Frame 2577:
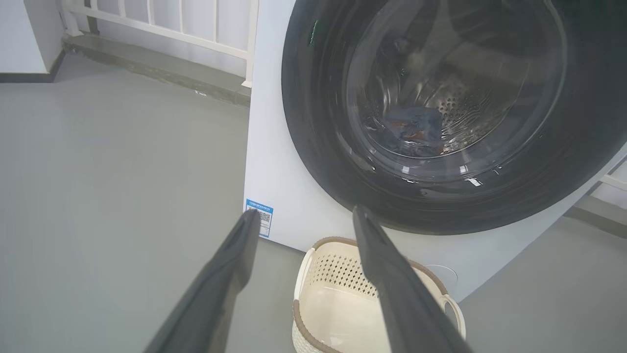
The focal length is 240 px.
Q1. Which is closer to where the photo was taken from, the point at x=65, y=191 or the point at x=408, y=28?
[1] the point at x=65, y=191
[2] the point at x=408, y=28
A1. 2

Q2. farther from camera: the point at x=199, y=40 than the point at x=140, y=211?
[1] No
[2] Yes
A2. 2

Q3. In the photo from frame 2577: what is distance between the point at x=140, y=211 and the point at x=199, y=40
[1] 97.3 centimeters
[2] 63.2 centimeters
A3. 1

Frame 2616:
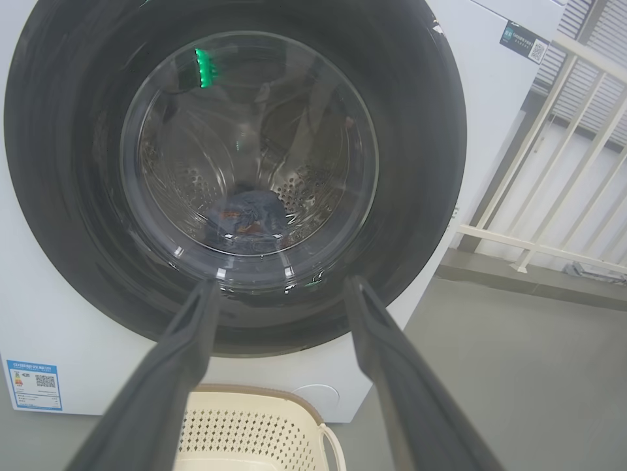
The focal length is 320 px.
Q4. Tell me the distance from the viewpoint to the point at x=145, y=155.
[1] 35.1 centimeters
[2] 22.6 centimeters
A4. 1

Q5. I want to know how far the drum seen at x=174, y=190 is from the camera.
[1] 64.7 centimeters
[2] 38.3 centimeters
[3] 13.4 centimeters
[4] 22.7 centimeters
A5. 2

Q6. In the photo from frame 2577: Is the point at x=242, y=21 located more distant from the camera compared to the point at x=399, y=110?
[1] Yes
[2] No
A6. 1

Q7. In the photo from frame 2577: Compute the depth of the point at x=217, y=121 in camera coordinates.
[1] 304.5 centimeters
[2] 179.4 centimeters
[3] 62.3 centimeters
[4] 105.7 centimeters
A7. 4

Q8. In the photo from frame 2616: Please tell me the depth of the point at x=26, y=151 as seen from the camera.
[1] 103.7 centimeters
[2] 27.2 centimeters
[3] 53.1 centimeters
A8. 2

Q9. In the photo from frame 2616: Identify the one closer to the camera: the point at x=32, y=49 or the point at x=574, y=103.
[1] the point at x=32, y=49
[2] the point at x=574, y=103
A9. 1

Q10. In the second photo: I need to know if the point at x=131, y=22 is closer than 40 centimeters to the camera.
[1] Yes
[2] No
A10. 1

